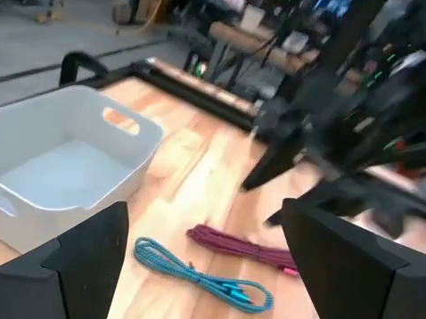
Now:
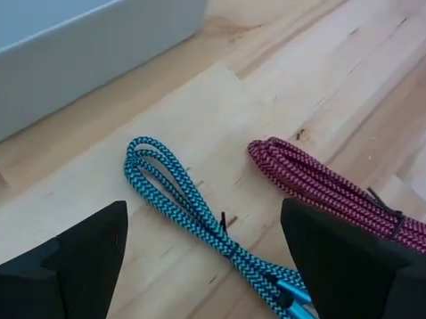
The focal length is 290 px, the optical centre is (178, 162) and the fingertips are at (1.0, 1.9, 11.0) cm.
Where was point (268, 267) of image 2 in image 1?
[218, 278]
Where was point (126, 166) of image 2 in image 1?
[135, 252]
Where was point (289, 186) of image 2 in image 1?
[212, 244]
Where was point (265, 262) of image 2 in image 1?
[216, 276]
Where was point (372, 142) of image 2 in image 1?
[237, 219]
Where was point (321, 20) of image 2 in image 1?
[194, 169]
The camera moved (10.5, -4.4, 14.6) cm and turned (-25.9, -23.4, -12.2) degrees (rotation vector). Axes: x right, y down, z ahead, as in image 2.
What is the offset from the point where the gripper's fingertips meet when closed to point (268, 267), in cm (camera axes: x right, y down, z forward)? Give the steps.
Match in image 1: (218, 278)
Lens distortion: small
Corrected for the turn = (218, 278) rotated by (25.9, 23.4, 12.2) degrees = (331, 166)
Disparity in y = 166 - 267 = -101 px
Pixels from centre = 166 - 162 = 4 px
Depth = (focal length * move down - pixels from centre * move ahead) / disparity = (290 * (-4.4) - 4 * 14.6) / (-101) = (-1276 - 58.4) / (-101) = -1334.4 / (-101) = 13.2 cm
Right of the camera = (x - centre x) * depth / focal length = (268 - 178) * 13.2 / 290 = 4.1 cm
Down from the camera = (y - centre y) * depth / focal length = (267 - 162) * 13.2 / 290 = 4.8 cm
Offset = (right, down, depth) - fingertips = (4.1, 4.8, 13.2) - (1.0, 1.9, 11.0) = (3.1, 2.9, 2.2) cm
Between the fingers? no
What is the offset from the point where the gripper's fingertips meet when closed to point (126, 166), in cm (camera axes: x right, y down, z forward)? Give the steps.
Match in image 1: (135, 252)
Lens distortion: small
Corrected for the turn = (135, 252) rotated by (25.9, 23.4, 12.2) degrees = (252, 119)
Disparity in x = 252 - 126 = 126 px
Pixels from centre = 252 - 178 = 74 px
Depth = (focal length * move right - pixels from centre * move ahead) / disparity = (290 * 10.5 - 74 * 14.6) / 126 = (3045 - 1080.4) / 126 = 1964.6 / 126 = 15.6 cm
Right of the camera = (x - centre x) * depth / focal length = (126 - 178) * 15.6 / 290 = -2.8 cm
Down from the camera = (y - centre y) * depth / focal length = (166 - 162) * 15.6 / 290 = 0.2 cm
Offset = (right, down, depth) - fingertips = (-2.8, 0.2, 15.6) - (1.0, 1.9, 11.0) = (-3.8, -1.7, 4.6) cm
Between the fingers? no
